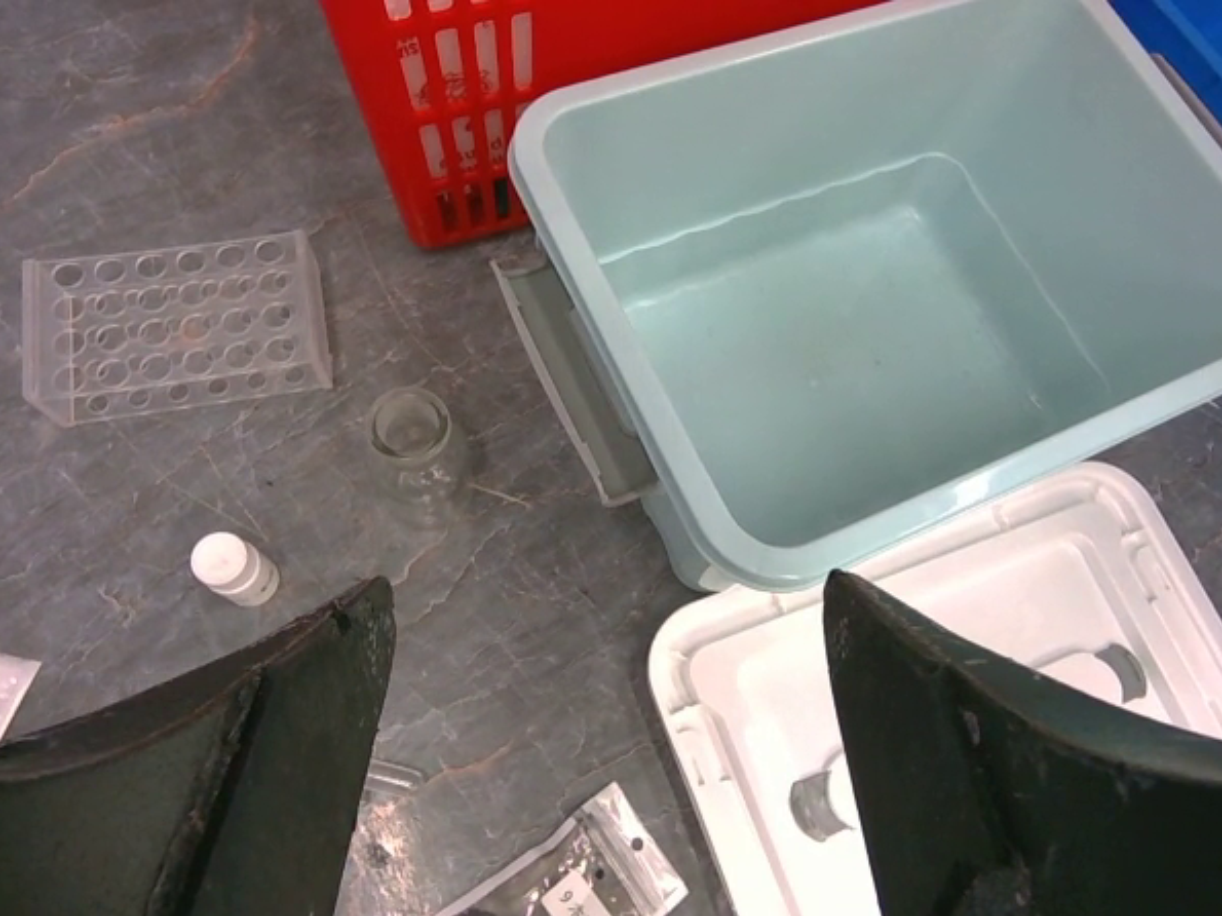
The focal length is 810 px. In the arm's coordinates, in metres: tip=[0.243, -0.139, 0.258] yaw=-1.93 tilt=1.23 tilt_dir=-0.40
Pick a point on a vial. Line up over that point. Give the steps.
Vial: at (228, 563)
Where the gripper would land: (559, 720)
Gap right in the picture ≈ -0.143 m
Gap up in the picture ≈ 0.060 m
Picture right, in the arm's axes = (cos(yaw), sin(yaw)) = (cos(-1.93), sin(-1.93)) = (-0.352, -0.936)
Picture up, in the arm's axes = (-sin(yaw), cos(yaw)) = (0.936, -0.352)
Move = gap right · picture right + gap up · picture up = -0.143 · (-0.352, -0.936) + 0.060 · (0.936, -0.352) = (0.106, 0.113) m
Goal = tip + move = (0.243, -0.139) + (0.106, 0.113) = (0.349, -0.026) m
Distance to move = √(0.106² + 0.113²) = 0.155 m
Lined up to begin with (within 0.02 m)? 0.155 ≥ 0.02, so no
